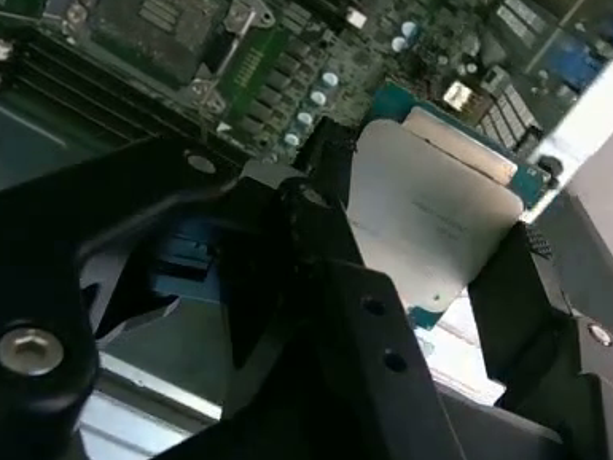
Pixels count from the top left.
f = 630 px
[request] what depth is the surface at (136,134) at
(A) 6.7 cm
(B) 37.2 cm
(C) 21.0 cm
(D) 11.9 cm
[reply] B
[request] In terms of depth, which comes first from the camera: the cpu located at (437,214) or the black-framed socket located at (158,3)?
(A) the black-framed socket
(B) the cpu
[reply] B
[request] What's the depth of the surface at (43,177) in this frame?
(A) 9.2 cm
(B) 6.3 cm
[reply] A
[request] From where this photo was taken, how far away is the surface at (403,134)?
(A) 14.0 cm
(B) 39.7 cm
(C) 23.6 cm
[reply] A
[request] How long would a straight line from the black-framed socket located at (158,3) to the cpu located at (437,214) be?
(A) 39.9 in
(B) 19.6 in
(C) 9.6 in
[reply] C
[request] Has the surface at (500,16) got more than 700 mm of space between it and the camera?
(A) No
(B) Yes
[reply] A
